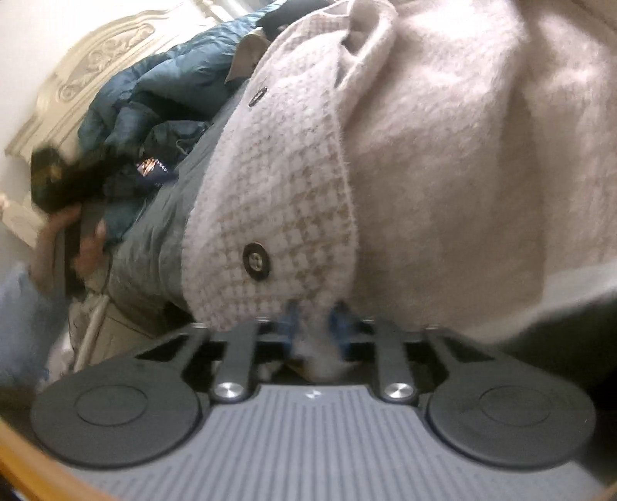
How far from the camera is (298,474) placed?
4.0 centimetres

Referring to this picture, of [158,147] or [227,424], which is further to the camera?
[158,147]

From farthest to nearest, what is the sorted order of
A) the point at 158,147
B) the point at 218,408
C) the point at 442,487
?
the point at 158,147 → the point at 218,408 → the point at 442,487

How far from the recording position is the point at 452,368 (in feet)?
0.218

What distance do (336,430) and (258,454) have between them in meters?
0.017

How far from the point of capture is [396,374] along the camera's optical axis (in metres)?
0.067

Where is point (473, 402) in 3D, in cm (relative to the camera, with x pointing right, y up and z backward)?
(3.7, -3.4, -5.4)

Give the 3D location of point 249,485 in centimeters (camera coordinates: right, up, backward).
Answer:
(-1.1, -3.8, -3.6)

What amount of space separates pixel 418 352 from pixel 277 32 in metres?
0.728

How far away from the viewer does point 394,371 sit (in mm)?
68

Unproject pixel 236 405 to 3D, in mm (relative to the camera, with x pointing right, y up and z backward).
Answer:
(-18, -34, -58)

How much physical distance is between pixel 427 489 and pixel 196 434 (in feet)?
0.150

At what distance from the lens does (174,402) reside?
53 millimetres

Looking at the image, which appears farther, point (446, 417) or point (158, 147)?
point (158, 147)

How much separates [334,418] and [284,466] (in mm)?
17

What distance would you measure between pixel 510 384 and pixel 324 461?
0.050 m

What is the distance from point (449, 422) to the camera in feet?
0.161

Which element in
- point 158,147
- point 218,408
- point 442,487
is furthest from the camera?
point 158,147

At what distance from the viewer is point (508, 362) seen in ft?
0.209

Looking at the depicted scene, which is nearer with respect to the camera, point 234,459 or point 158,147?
point 234,459

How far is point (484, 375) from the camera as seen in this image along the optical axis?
6.1cm

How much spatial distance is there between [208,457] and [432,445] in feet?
0.143

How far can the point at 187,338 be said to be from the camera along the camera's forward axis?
0.279 feet
